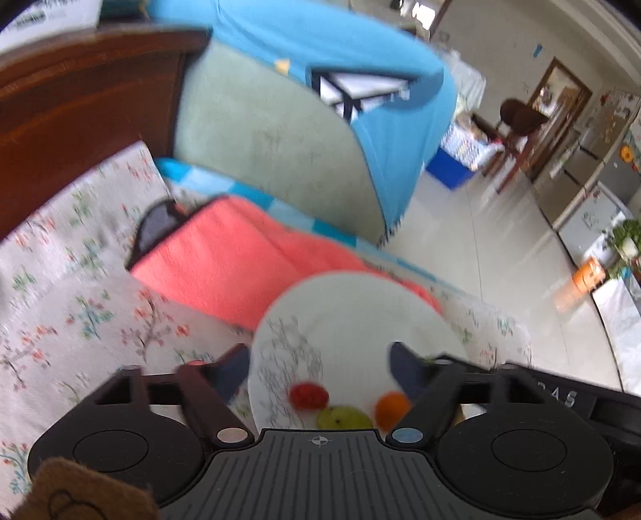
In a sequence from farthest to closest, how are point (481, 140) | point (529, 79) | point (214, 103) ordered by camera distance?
point (529, 79), point (481, 140), point (214, 103)

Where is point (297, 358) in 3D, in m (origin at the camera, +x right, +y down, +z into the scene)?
(-0.017, 0.058, 0.205)

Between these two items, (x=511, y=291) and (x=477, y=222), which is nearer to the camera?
(x=511, y=291)

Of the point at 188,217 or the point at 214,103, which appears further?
the point at 214,103

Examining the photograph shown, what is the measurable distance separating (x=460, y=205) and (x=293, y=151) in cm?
144.4

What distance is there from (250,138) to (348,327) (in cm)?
24.6

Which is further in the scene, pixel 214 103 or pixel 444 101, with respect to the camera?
pixel 214 103

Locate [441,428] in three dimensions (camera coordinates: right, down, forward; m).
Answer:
(0.030, 0.038, 0.064)

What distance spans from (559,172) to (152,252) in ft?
11.889

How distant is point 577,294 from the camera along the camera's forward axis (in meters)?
1.556

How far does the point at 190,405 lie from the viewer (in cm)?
7.2

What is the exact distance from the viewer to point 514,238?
1.553m

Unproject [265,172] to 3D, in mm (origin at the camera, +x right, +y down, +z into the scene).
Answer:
(-69, -128, 347)

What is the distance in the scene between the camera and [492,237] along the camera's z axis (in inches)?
54.65

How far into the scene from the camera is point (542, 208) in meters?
2.512

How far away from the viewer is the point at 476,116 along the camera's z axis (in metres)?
2.031

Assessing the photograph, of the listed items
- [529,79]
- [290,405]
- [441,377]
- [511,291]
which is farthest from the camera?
[529,79]

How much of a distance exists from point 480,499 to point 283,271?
219 mm

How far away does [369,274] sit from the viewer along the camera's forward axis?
0.896 ft

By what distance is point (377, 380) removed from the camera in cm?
22.3

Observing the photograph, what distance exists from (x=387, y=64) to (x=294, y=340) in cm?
26.4

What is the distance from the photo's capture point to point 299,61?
0.247 metres

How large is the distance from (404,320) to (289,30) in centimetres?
31.5
